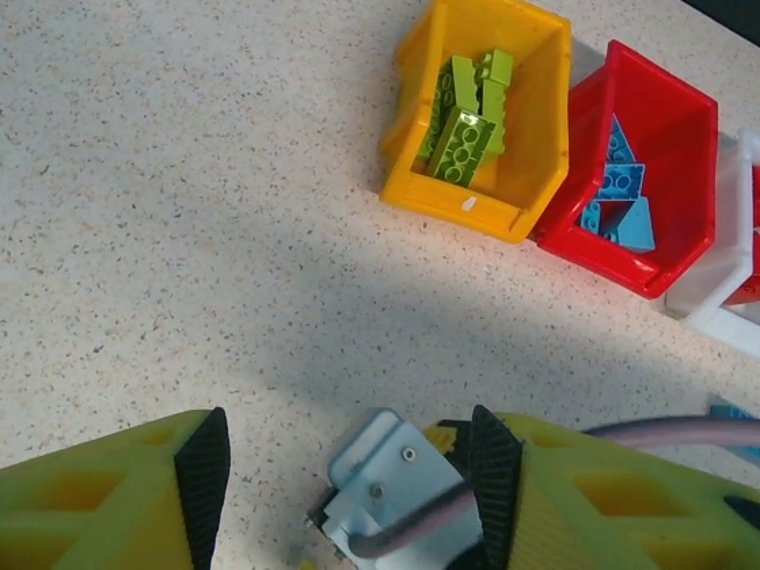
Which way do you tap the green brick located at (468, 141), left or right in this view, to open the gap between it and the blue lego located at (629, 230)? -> left
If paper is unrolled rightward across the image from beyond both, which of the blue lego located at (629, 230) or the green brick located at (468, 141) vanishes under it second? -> the blue lego
